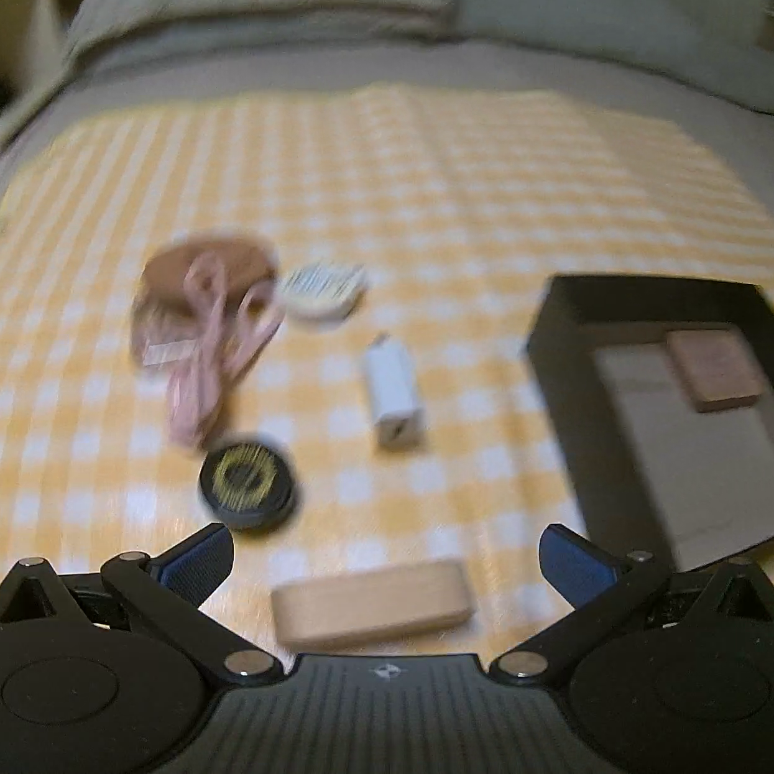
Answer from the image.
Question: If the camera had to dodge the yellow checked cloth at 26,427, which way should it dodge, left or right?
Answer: right

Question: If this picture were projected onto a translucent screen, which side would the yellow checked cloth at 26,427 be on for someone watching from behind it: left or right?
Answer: right

